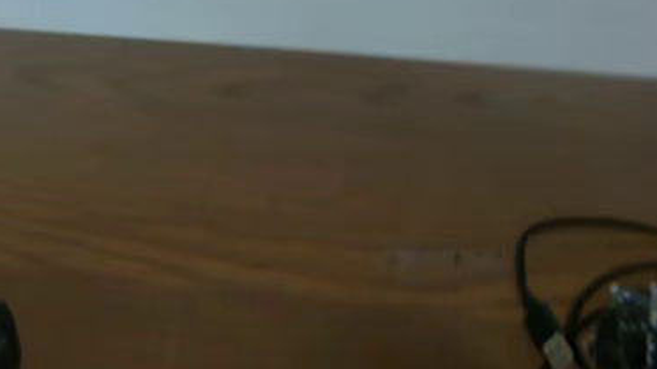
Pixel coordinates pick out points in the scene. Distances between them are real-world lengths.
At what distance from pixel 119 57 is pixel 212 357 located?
0.39 meters

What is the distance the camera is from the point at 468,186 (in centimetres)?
42.7

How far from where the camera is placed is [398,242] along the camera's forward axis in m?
0.37

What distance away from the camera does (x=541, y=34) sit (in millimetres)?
582

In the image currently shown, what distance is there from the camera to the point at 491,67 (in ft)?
1.97

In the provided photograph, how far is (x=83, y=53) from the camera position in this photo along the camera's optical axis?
1.874 ft

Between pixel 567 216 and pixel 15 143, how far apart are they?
1.354 ft

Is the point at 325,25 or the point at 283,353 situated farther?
the point at 325,25

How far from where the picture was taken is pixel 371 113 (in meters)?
0.51

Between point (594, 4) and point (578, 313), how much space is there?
0.36 metres

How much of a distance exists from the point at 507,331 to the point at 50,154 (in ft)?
1.12

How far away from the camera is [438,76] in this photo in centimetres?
57.5

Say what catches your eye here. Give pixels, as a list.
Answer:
- black cable [567, 249]

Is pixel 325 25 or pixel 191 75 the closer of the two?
pixel 191 75

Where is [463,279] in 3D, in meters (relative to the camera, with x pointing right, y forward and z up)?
(0.079, 0.348, -0.056)

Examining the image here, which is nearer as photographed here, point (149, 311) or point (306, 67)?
point (149, 311)

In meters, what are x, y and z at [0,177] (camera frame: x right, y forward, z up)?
(-0.235, 0.397, 0.005)

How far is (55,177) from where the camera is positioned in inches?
15.80
